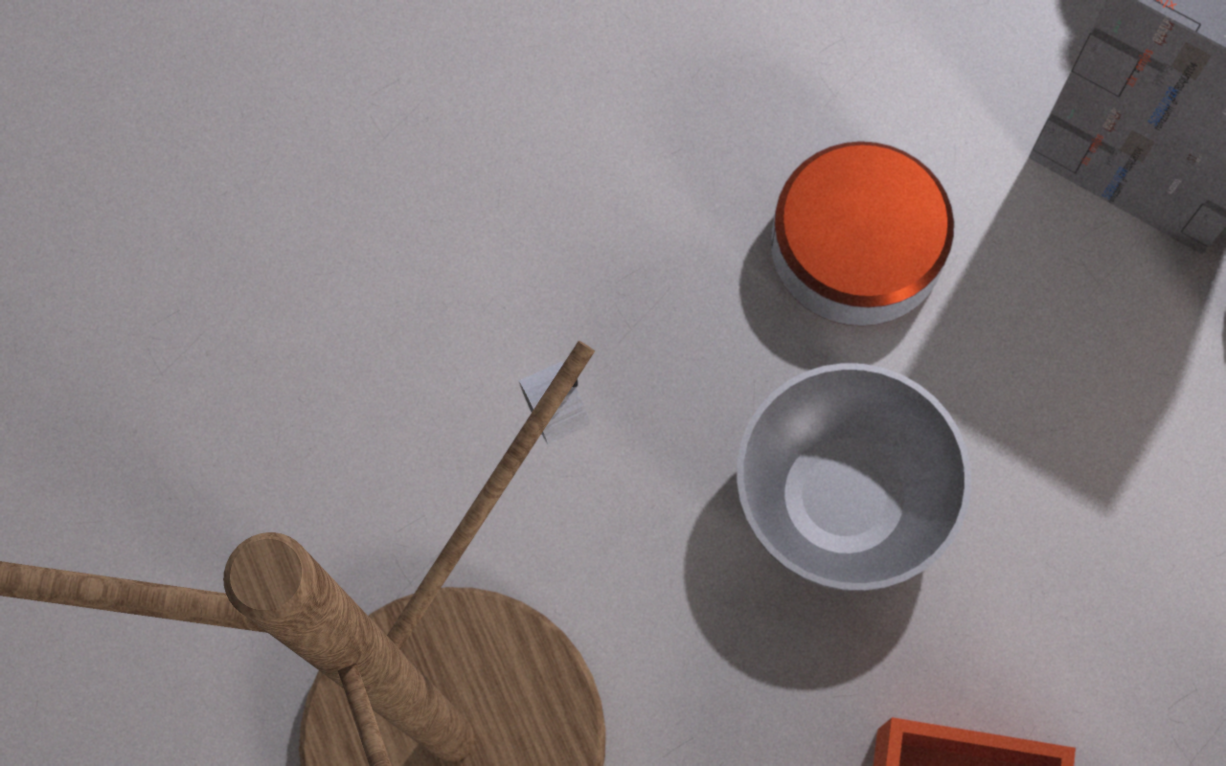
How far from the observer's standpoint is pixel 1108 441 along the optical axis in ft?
2.63

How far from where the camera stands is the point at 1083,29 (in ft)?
2.85

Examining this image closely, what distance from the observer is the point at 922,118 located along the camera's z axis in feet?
2.80

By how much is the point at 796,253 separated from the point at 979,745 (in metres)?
0.24

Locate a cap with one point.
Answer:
[565, 413]

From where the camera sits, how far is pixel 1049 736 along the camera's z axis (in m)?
0.76

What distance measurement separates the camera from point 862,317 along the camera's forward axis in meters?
0.81

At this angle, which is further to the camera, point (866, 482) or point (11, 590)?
point (866, 482)

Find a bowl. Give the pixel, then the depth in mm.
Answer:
(853, 477), 795 mm

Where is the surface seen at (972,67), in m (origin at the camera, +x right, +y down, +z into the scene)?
(0.183, -0.160, 0.862)

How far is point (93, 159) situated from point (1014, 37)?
47.3 centimetres

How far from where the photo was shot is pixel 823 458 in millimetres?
798

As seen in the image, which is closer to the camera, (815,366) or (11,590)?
(11,590)

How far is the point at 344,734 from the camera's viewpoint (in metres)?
0.76

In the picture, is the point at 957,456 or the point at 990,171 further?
the point at 990,171

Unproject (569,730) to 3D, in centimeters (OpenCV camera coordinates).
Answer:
(-1.9, 15.4, 75.3)

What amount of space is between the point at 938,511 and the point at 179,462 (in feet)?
1.17

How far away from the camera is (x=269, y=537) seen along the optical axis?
395mm

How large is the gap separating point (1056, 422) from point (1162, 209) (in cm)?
11.5
